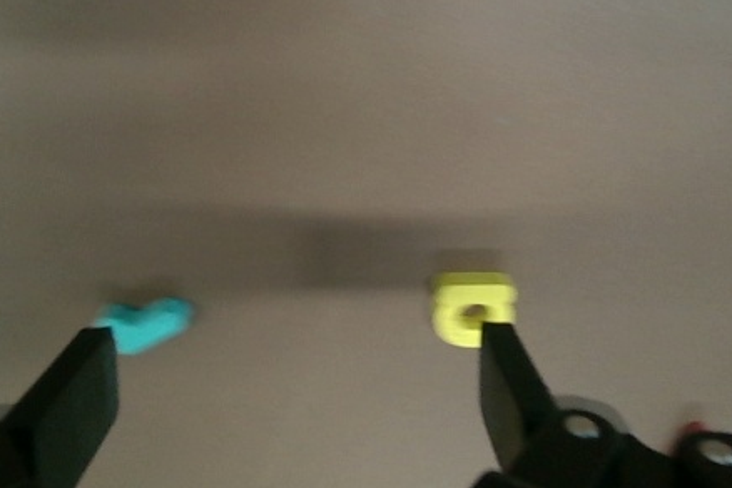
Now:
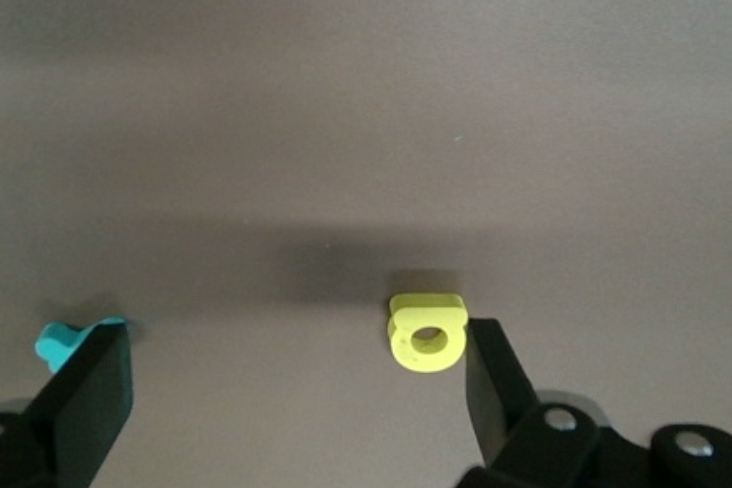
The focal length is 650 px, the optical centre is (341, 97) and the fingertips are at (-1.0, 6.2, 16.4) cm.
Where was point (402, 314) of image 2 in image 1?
[443, 292]
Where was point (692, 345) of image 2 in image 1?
[731, 320]
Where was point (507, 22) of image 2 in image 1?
[546, 7]
